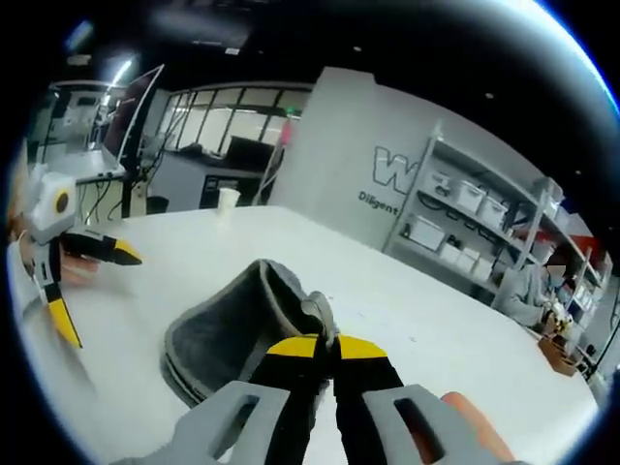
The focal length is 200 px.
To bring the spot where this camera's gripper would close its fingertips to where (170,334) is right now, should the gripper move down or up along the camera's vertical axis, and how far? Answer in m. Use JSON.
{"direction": "down", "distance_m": 0.046}

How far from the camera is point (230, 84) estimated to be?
3224 millimetres

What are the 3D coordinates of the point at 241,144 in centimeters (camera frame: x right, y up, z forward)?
(-149.5, 180.8, 330.5)

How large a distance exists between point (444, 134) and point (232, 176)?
2753 millimetres

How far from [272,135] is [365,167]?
6.494ft

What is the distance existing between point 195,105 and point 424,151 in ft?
18.235

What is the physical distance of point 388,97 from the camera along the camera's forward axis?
2.200 metres

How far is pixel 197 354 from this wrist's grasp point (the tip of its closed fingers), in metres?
0.154

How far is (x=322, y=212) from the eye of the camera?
278.7cm

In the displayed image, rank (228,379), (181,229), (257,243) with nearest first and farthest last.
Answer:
1. (228,379)
2. (181,229)
3. (257,243)

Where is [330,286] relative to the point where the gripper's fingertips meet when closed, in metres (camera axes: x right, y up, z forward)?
(0.010, -0.050, 0.347)

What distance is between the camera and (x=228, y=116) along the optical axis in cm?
353.9

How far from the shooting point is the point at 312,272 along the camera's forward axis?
510mm

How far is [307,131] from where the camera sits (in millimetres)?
2491

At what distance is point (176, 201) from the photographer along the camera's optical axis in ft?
6.336

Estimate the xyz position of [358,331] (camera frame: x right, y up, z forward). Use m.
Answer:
(0.069, -0.167, 0.349)

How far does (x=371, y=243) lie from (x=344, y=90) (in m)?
2.173

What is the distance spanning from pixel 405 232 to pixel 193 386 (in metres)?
2.374

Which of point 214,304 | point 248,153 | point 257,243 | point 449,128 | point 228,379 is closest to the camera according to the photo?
point 228,379

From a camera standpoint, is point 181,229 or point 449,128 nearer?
point 181,229

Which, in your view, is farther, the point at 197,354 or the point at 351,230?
the point at 351,230

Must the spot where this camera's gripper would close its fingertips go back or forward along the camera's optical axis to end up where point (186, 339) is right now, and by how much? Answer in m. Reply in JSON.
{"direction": "forward", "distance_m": 0.036}

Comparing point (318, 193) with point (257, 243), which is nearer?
point (257, 243)

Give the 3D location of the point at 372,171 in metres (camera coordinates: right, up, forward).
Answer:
(0.658, 0.906, 2.498)

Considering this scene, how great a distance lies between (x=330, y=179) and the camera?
8.560 feet

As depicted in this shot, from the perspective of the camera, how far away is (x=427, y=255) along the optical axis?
194.0 centimetres

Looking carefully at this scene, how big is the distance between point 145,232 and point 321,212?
2508 mm
